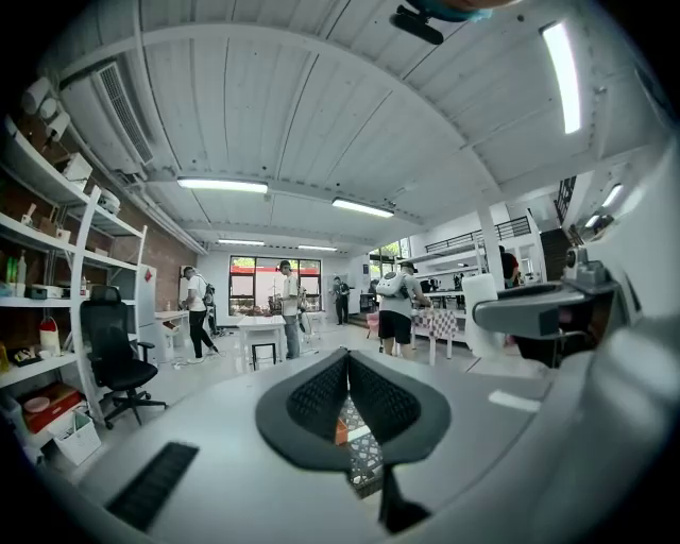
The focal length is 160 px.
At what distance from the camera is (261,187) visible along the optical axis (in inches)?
71.42

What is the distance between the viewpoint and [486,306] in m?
0.118

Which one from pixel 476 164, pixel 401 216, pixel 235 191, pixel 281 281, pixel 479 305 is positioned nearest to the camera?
pixel 479 305

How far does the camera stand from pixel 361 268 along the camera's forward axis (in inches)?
248.95

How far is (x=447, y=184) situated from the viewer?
91.44 inches

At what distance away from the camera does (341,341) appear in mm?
3459

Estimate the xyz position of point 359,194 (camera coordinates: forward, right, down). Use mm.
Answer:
(2758, 307, -1364)

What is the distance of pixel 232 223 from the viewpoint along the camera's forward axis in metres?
3.399

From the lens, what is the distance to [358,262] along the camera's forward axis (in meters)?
6.305

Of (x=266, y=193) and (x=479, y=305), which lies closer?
(x=479, y=305)

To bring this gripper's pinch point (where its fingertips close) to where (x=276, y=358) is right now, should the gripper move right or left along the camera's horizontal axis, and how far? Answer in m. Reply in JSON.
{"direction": "left", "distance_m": 1.117}

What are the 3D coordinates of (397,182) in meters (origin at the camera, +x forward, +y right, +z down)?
(2.389, 0.913, -1.451)

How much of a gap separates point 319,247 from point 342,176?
272.8 cm

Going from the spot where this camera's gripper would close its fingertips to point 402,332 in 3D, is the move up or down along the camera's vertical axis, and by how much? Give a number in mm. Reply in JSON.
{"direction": "down", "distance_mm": 749}

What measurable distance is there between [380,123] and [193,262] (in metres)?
5.986

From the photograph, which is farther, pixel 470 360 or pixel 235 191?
pixel 235 191

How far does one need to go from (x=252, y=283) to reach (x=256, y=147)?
4.699 metres

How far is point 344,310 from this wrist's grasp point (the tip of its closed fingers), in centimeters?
547.2

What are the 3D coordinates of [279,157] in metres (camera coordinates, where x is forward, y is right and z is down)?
(1.776, -0.825, -1.471)

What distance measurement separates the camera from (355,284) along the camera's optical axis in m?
6.073

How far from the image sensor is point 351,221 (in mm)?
3836

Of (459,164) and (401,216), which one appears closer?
(459,164)

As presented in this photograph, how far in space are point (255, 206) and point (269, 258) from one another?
2.975m

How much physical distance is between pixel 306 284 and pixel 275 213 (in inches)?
125.00

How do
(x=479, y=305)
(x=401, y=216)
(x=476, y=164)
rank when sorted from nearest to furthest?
(x=479, y=305)
(x=476, y=164)
(x=401, y=216)

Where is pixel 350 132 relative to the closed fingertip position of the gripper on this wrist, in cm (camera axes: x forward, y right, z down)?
(137.3, 7.4, -160.8)

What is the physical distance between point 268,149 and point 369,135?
4.054 ft
